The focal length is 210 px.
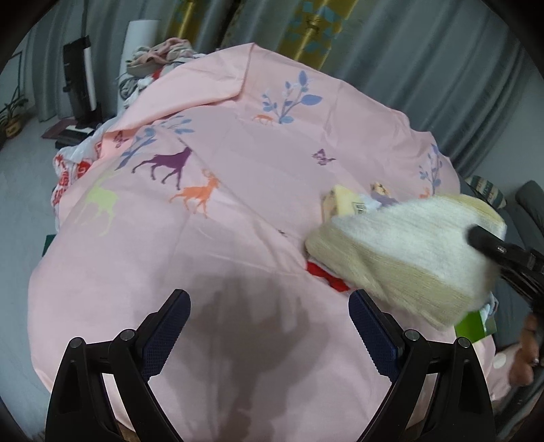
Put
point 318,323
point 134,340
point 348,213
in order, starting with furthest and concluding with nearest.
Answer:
1. point 348,213
2. point 318,323
3. point 134,340

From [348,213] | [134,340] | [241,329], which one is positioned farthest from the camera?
[348,213]

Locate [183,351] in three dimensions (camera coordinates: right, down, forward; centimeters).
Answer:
(-7.6, 10.4, 15.2)

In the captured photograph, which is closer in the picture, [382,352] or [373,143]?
[382,352]

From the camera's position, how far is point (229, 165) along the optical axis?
33.1 cm

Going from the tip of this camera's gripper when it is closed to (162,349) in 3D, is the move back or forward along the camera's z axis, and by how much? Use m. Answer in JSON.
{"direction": "back", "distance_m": 0.060}

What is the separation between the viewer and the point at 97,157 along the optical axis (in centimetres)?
41.4

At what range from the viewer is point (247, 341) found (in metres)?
0.180

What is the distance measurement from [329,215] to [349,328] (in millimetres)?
171

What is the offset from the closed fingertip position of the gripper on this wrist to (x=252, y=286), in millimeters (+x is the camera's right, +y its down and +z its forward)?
(-18, 23, 88)

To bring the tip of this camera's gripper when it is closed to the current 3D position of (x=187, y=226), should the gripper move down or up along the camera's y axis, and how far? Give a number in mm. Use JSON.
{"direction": "up", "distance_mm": 42}

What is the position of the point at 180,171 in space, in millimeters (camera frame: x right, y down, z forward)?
(-130, -90, 276)

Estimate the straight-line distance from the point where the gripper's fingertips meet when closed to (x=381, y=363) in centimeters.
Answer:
8.2

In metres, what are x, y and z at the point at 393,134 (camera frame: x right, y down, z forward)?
(0.417, -0.333, 0.562)

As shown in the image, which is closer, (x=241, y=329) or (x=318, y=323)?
(x=241, y=329)

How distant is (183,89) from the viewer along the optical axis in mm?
414

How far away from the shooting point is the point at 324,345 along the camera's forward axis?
20.1 cm

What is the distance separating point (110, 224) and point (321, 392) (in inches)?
11.62

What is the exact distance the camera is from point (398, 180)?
58.9 centimetres

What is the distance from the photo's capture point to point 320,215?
34.1 cm

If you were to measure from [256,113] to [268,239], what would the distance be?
41.2cm

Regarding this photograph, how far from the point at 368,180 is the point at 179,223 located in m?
0.487

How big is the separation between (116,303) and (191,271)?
86 mm

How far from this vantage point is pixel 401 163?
590 mm

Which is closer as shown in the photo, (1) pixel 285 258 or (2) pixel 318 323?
(2) pixel 318 323

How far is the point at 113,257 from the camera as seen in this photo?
0.173m
